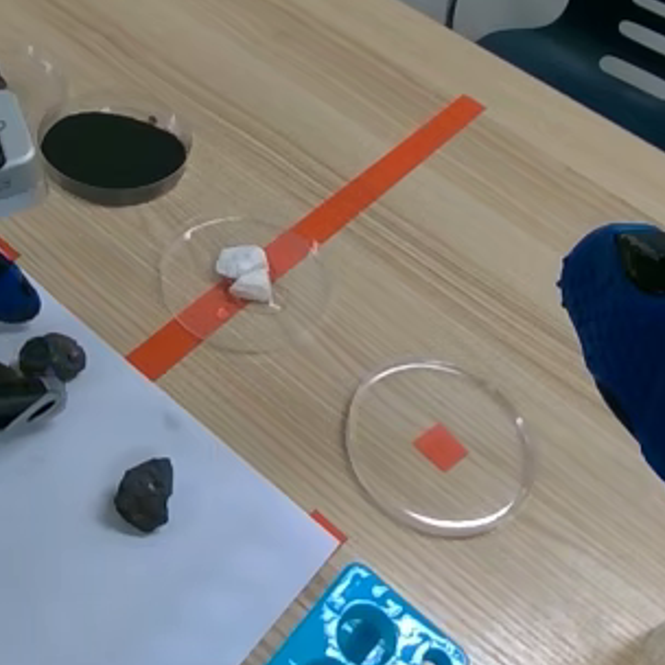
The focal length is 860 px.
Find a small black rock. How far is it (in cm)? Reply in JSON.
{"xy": [141, 502], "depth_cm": 35.0}
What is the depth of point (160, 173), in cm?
49.4
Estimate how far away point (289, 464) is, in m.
0.39
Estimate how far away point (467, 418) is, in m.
0.42
